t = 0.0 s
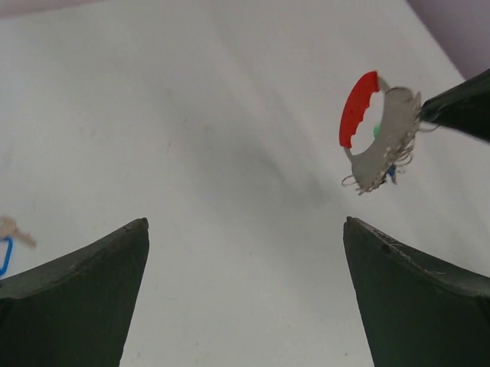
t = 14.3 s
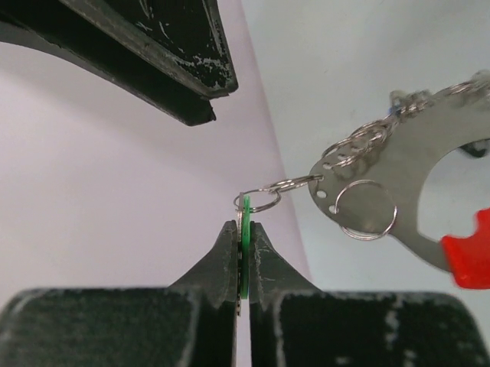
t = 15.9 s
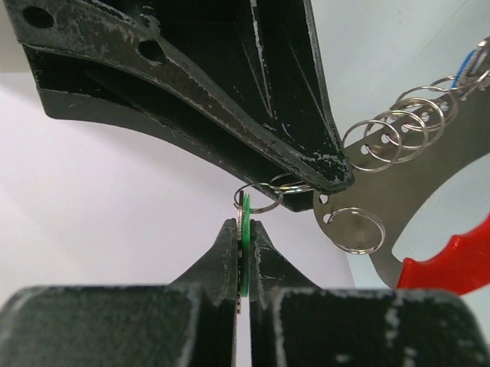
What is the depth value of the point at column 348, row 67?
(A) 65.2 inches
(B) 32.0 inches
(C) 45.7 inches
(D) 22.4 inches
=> D
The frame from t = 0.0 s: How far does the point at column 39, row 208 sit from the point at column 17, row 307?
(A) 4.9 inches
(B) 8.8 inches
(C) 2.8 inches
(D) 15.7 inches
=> D
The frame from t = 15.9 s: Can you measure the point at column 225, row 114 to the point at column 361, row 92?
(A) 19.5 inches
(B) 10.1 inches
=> A
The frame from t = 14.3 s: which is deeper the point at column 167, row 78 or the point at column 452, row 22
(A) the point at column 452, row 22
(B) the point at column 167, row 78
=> A
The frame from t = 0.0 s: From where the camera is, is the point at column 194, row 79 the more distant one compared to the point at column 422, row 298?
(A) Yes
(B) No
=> A
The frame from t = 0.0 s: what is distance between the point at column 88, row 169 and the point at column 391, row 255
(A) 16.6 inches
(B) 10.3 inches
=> A
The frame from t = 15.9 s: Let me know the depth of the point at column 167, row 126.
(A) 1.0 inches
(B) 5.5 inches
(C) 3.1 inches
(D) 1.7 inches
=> B
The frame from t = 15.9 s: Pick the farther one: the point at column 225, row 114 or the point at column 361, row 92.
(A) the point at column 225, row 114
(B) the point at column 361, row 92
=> B
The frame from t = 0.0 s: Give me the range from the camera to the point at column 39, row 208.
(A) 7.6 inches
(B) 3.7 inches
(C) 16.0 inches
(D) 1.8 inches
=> C
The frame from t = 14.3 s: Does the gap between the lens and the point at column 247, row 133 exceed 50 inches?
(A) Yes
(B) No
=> B
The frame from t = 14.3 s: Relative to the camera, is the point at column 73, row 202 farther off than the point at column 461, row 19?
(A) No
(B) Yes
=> B
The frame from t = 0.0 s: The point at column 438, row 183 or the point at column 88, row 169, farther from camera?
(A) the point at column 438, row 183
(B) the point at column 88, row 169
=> A
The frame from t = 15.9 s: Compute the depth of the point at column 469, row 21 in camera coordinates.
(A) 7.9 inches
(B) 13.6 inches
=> B
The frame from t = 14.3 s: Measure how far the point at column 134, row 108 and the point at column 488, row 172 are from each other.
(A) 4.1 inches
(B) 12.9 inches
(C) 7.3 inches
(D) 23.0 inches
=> D
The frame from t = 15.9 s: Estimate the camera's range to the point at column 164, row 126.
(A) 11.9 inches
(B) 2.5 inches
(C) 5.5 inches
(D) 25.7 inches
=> C
